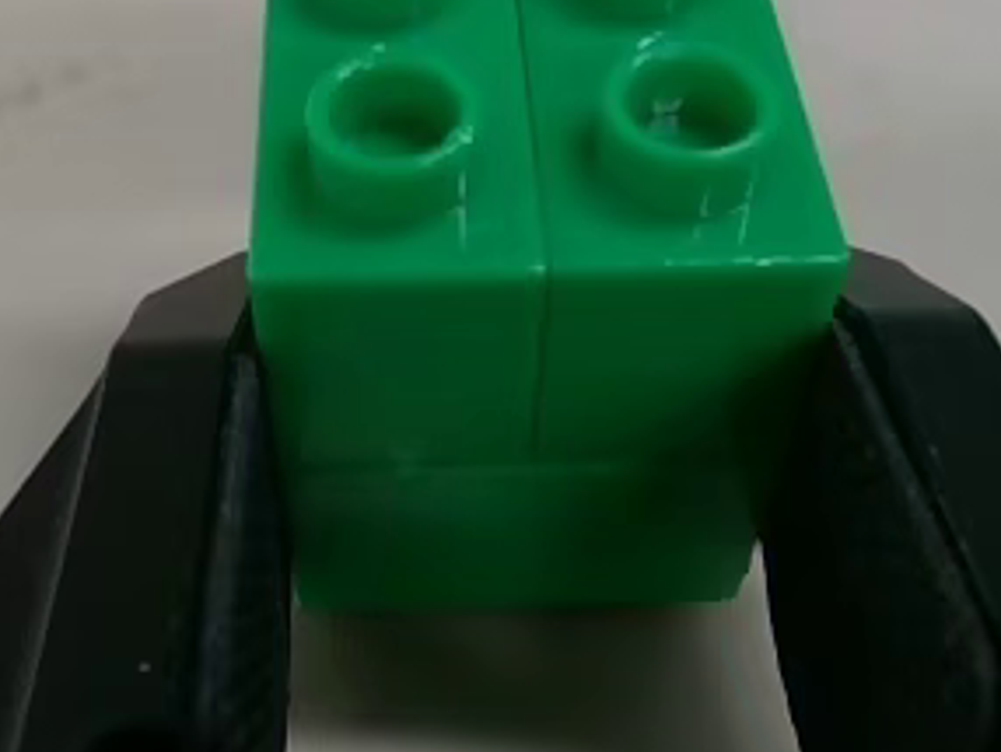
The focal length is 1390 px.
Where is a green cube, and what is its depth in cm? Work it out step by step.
Location: (397, 208)
Edge pixels: (253, 204), (537, 204)
Size in the image = 537 − 253 = 284 px
Real size ≈ 1.6 cm
Depth = focal length × real size / size in the image = 1390 × 1.6 / 284 = 7.8 cm
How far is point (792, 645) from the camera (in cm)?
9.0
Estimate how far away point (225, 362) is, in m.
0.078
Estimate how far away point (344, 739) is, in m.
0.086
